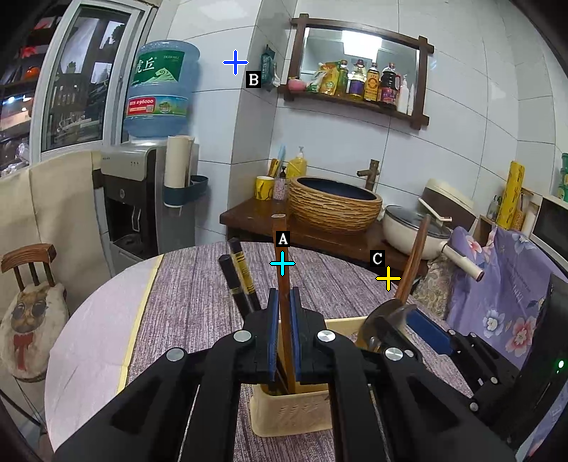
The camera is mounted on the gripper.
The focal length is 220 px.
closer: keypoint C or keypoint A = keypoint A
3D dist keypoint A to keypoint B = 86.0 centimeters
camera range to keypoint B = 60.7 centimeters
